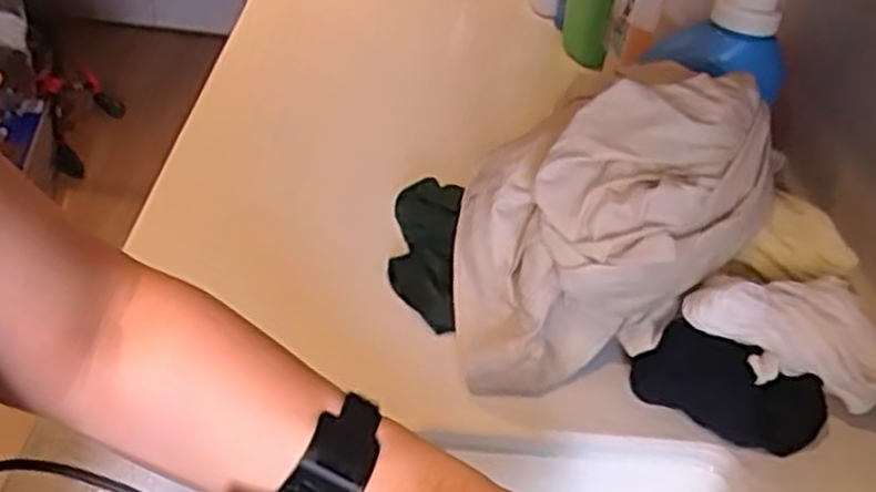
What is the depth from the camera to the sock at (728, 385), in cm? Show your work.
Opposite edges: (636, 356), (815, 438)
Real size across the line of sight ≈ 13.6 cm
Size in pixels = √((815 − 636)² + (438 − 356)²) = 197 px
Focal length ≈ 850 px
Depth = focal length × real size ÷ size in pixels = 850 × 13.6 ÷ 197 = 58.7 cm
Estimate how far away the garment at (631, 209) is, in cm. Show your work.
Opposite edges: (751, 75), (468, 387)
Real size across the line of sight ≈ 29.2 cm
Size in pixels = √((751 − 468)² + (387 − 75)²) = 421 px
Depth = focal length × real size ÷ size in pixels = 850 × 29.2 ÷ 421 = 59.0 cm
